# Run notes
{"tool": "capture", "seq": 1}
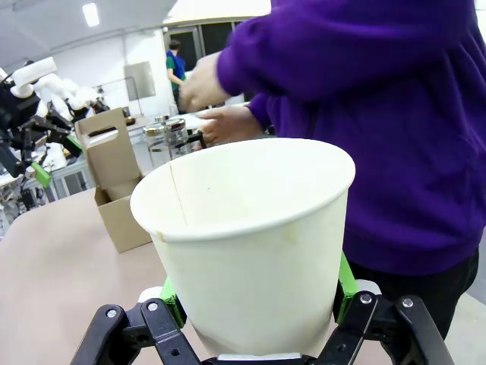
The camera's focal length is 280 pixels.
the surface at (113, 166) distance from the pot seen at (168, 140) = 0.12 m
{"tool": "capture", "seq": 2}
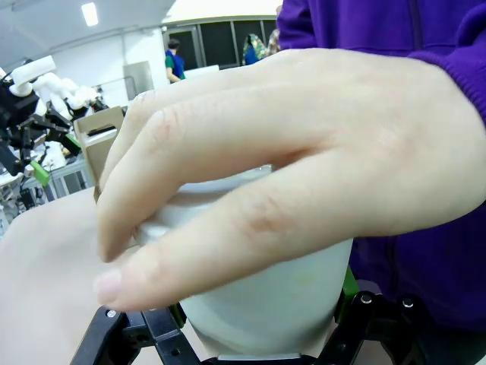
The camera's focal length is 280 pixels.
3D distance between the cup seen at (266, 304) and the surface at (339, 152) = 0.05 m
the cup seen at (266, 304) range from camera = 0.08 m
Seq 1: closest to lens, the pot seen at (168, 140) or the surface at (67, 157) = the pot seen at (168, 140)
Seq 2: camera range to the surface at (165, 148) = 0.07 m
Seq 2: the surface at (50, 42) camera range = 3.86 m
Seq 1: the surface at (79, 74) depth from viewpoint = 4.82 m
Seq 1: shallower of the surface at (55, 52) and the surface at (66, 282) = the surface at (66, 282)
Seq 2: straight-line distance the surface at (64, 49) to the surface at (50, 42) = 0.64 m
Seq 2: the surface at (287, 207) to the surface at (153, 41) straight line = 6.50 m
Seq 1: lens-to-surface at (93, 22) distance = 3.76 m
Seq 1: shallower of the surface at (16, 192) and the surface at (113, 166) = the surface at (113, 166)
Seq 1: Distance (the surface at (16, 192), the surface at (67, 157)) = 0.52 m
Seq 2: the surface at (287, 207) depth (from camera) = 0.06 m
